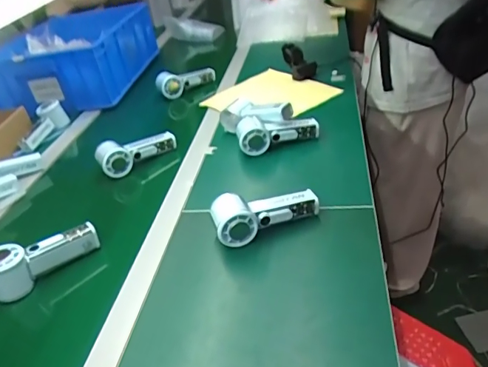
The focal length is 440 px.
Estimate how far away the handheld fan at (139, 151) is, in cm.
85.4
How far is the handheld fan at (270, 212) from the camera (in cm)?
61.7
